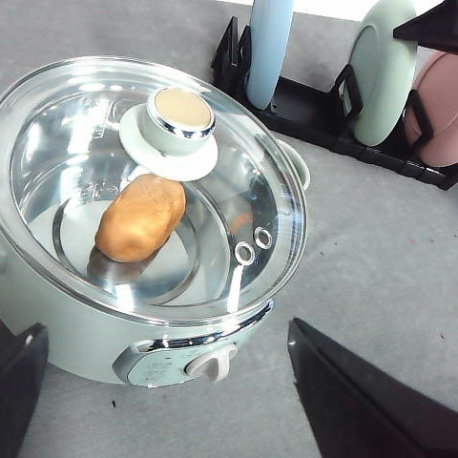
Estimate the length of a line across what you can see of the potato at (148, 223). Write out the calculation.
Actual size ≈ 5.2 cm
Opposite edges: (115, 199), (167, 237)
Size in pixels = √((167 - 115)² + (237 - 199)²) = 64 px
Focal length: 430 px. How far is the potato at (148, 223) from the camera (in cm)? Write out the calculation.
Depth = focal length × actual size / size in pixels = 430 × 5.2 / 64 = 34.9 cm
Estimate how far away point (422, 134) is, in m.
0.634
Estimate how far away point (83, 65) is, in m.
0.347
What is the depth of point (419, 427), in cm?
7.4
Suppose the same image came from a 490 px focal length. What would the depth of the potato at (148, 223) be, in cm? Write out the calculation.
Depth = focal length × actual size / size in pixels = 490 × 5.2 / 64 = 39.8 cm
